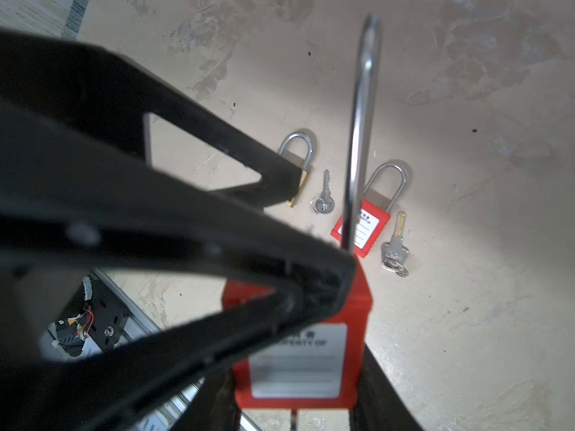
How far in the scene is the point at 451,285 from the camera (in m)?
0.21

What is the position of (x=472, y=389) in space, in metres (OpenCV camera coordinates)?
(0.160, 0.140, 0.205)

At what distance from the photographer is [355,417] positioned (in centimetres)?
8.2

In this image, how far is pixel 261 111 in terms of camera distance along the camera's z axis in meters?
0.29

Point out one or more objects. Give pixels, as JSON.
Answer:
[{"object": "shackle", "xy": [361, 123]}]

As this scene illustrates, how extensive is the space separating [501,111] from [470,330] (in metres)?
0.18

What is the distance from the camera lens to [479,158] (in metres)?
0.21

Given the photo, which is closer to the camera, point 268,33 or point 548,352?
point 548,352

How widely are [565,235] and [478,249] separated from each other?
5.9 cm

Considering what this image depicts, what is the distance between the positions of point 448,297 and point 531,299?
0.06 m

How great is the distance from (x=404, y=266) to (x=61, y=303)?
0.774 ft

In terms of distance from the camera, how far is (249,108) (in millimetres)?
299

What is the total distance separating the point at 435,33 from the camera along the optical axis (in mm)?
224

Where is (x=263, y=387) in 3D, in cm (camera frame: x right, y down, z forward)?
(-0.7, 4.7, 7.2)

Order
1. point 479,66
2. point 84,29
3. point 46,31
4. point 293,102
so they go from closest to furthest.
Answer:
point 479,66 < point 293,102 < point 84,29 < point 46,31

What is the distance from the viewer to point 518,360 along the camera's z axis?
19.4cm

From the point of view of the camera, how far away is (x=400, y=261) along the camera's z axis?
0.747 ft

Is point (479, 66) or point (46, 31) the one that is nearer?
point (479, 66)
